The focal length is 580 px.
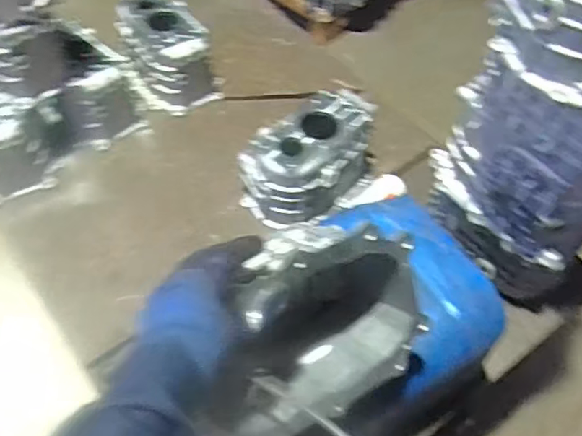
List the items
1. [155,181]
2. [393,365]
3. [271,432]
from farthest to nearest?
[155,181] > [393,365] > [271,432]

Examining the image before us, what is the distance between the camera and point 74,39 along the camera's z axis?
3.801 feet

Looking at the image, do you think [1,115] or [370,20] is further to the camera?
[370,20]

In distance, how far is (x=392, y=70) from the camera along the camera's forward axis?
1.94m

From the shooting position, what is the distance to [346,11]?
7.558ft

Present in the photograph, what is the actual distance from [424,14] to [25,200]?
58.74 inches

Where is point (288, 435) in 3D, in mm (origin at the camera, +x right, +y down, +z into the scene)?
(-3, 216, 572)

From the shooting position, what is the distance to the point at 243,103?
137.5 centimetres

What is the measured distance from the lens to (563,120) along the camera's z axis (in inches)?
29.43

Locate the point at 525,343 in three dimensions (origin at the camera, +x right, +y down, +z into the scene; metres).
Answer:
(0.426, 0.228, 1.049)

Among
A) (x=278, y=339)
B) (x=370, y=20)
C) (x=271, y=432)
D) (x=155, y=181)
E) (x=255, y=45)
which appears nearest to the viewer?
(x=271, y=432)

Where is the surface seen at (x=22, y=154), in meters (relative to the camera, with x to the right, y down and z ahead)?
(-0.532, -0.125, 1.143)

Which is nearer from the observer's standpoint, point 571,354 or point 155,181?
point 155,181

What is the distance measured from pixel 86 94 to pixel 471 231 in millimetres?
789

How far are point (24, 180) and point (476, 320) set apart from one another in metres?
0.90

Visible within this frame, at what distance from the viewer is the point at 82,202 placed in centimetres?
117.0

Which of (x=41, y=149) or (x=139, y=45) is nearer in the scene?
(x=41, y=149)

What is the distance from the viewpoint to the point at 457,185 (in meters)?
1.02

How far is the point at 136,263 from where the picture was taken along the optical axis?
1.07 meters

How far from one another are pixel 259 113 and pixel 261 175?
37.9 centimetres

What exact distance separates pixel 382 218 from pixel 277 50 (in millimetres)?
799

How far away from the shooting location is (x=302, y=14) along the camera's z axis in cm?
233.3

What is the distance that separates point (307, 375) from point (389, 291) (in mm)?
137
